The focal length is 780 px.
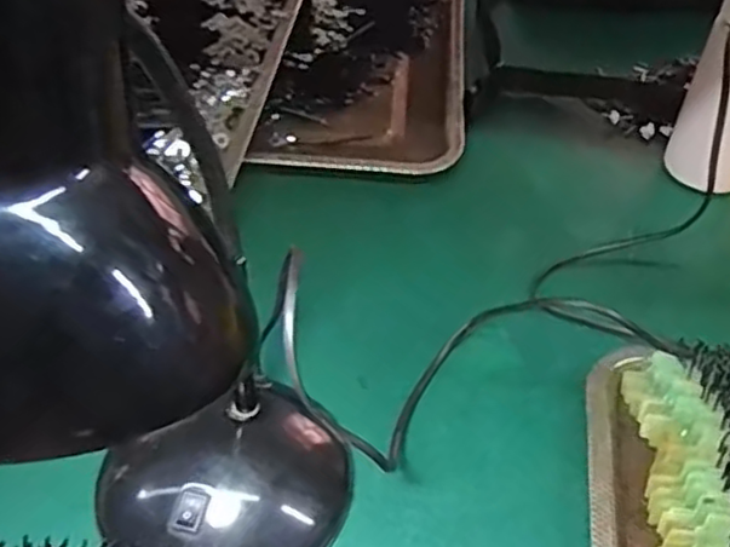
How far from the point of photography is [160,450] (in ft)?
1.477

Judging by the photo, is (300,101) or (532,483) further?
(300,101)

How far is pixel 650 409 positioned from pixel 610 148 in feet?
0.961

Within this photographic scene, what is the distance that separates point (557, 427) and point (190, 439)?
0.725ft

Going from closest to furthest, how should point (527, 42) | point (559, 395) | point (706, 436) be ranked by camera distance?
point (706, 436) < point (559, 395) < point (527, 42)

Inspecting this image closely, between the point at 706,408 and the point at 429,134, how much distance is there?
32.8 cm

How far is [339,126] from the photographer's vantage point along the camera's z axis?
682 millimetres

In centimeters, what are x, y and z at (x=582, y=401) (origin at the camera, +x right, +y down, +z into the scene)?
(14.0, 8.2, 48.7)

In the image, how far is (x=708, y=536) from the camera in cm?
39.4

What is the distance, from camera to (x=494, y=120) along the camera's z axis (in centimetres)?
67.6

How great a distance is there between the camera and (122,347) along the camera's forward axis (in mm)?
195

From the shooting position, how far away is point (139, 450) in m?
0.456

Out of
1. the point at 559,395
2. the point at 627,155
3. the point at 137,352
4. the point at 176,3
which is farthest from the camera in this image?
the point at 176,3

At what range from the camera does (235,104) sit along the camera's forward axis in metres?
0.650

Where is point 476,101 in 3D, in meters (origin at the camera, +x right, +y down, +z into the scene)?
(0.099, -0.151, 0.684)

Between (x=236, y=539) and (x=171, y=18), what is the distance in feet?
1.690

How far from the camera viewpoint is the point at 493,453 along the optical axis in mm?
466

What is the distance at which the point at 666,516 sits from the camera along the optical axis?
1.367ft

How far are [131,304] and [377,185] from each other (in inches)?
17.47

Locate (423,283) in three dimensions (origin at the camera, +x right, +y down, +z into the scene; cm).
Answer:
(4.3, 0.8, 57.0)

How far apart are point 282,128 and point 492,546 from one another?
1.298 feet

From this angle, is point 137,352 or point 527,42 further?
point 527,42

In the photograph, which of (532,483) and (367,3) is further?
(367,3)
